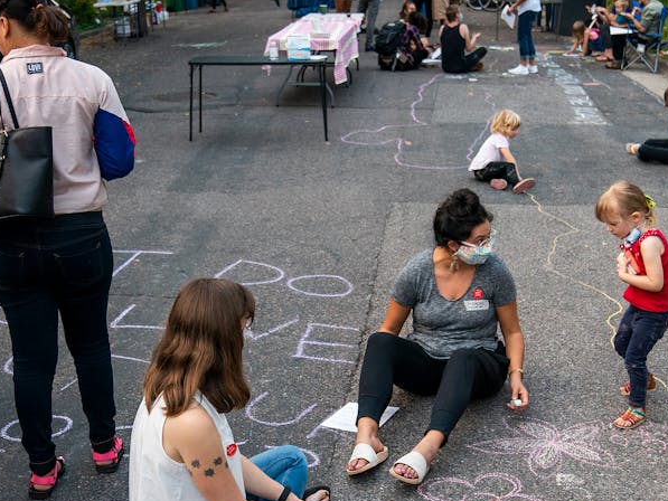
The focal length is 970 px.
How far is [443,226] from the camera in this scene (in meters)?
4.29

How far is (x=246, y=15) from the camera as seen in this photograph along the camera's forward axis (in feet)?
86.0

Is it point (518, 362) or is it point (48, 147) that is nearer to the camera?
point (48, 147)

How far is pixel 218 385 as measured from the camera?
2.99 m

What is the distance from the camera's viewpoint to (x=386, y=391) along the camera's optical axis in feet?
13.8

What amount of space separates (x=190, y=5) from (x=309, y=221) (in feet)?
71.0

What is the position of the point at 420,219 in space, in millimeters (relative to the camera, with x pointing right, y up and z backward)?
(689, 238, -7835)

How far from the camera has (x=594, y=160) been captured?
9827 millimetres

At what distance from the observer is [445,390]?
13.8 ft

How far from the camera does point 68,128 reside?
11.8 feet

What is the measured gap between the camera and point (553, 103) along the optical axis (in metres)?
13.0

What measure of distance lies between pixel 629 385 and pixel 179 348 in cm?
245

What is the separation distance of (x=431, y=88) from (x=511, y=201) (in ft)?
19.5

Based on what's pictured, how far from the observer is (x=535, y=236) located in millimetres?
7435

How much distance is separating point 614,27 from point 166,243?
11106 mm

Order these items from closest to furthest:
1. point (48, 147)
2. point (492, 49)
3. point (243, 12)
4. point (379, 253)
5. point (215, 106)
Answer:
1. point (48, 147)
2. point (379, 253)
3. point (215, 106)
4. point (492, 49)
5. point (243, 12)

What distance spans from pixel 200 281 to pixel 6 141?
98cm

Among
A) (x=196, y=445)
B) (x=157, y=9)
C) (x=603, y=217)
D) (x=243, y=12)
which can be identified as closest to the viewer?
(x=196, y=445)

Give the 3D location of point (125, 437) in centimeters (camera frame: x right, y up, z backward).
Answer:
(-95, -85, -438)

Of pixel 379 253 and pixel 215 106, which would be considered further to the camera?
pixel 215 106

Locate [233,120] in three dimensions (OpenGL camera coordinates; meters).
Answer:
(-1.23, 1.58, -12.03)

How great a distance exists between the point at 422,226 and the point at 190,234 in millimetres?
1794

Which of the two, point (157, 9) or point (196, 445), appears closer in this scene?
point (196, 445)
